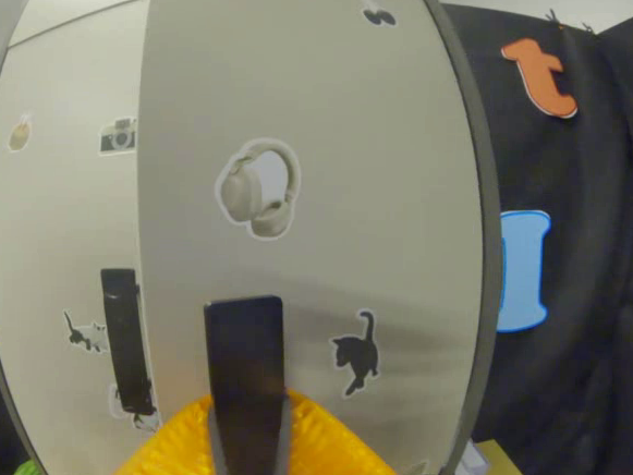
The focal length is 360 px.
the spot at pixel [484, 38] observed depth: 585mm
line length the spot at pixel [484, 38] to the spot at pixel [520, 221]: 444mm
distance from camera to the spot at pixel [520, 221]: 567mm
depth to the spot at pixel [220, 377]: 126mm
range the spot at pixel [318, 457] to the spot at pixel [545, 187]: 667mm
